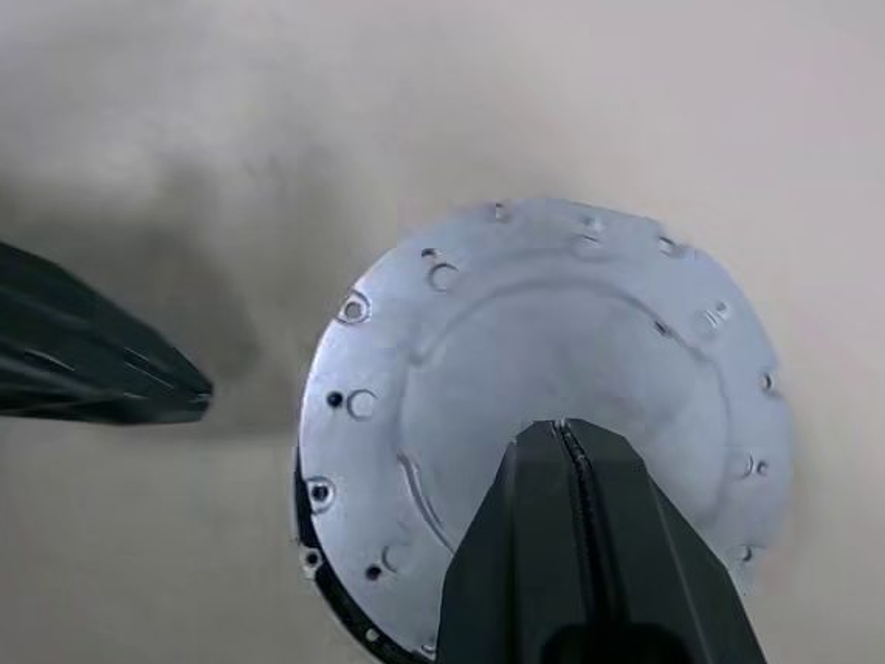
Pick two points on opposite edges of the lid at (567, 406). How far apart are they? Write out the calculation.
True span ≈ 8.6 cm
Opposite edges: (299, 467), (775, 360)
Span in pixels = √((775 - 299)² + (467 - 360)²) = 488 px
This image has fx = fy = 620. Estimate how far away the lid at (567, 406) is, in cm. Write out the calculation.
Distance = focal length · true span / span in pixels = 620 · 8.6 / 488 = 10.9 cm
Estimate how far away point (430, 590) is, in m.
0.095
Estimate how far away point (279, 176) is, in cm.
19.0
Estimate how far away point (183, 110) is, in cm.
19.6
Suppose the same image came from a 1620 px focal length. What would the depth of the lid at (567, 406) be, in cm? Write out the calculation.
Distance = focal length · true span / span in pixels = 1620 · 8.6 / 488 = 28.5 cm
